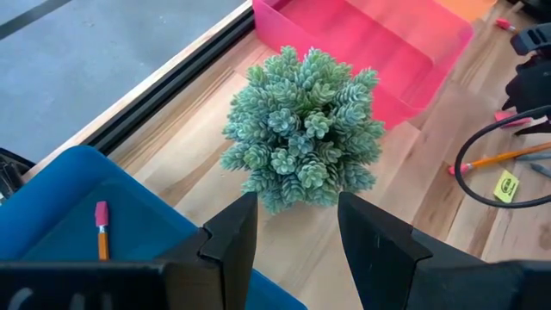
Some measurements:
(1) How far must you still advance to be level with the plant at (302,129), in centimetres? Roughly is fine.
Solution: Approximately 10 cm.
